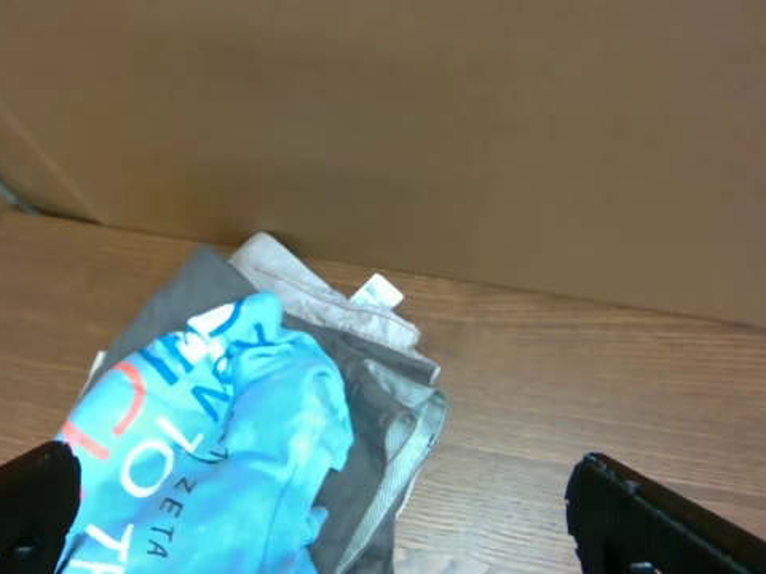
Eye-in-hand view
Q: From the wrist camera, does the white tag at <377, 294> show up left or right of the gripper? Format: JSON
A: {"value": "right"}
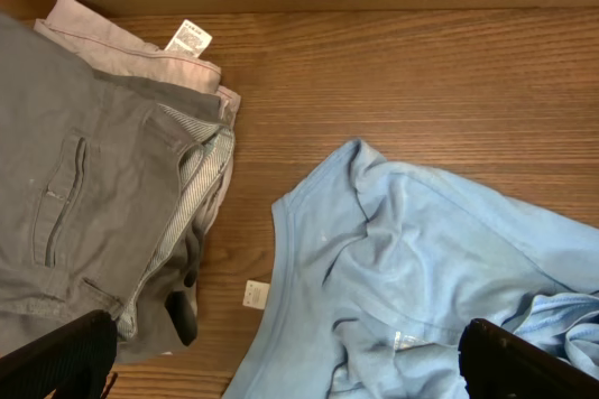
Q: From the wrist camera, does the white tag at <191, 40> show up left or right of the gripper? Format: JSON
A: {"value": "left"}
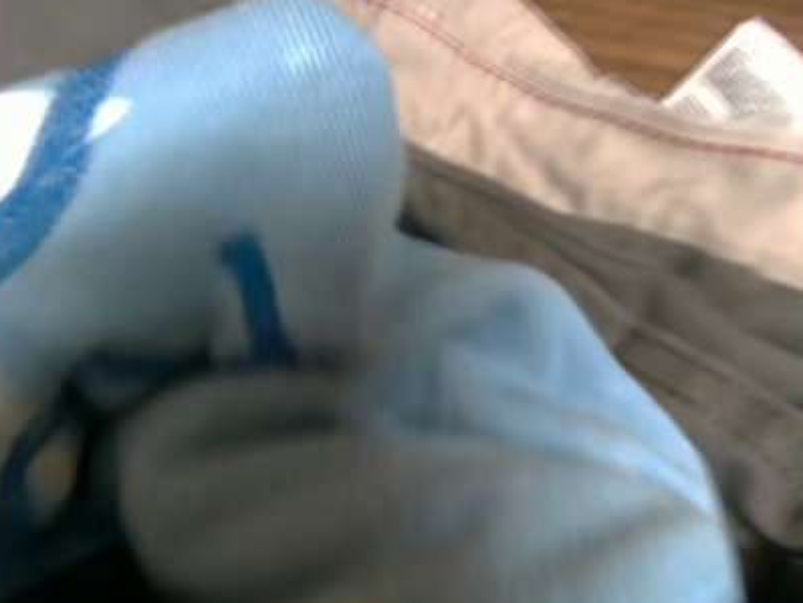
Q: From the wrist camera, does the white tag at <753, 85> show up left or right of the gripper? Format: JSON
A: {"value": "right"}
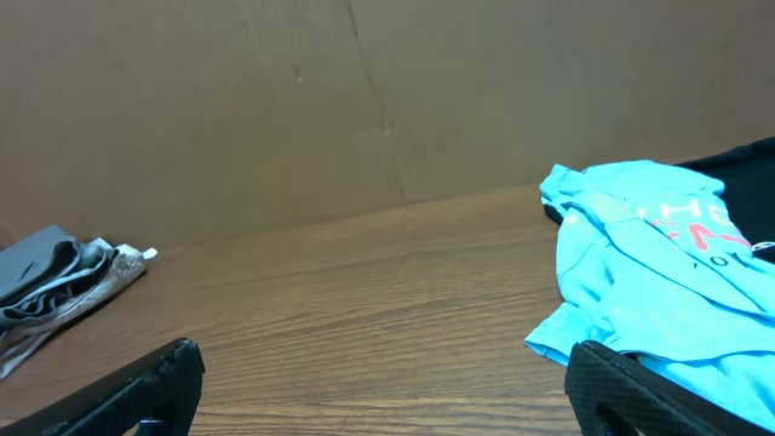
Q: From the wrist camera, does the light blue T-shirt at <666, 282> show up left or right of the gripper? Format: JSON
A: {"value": "right"}
